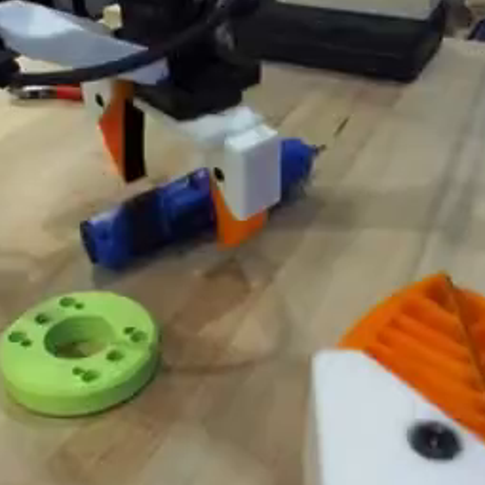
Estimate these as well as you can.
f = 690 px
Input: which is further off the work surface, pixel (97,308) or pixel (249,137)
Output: Pixel (249,137).
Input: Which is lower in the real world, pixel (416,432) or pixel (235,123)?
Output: Pixel (235,123).
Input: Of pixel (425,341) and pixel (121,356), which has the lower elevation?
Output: Pixel (121,356).
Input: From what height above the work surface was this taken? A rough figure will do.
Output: 28 centimeters.
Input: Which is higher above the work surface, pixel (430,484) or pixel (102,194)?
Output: Pixel (430,484).
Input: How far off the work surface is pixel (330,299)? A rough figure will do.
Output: 0 centimeters.
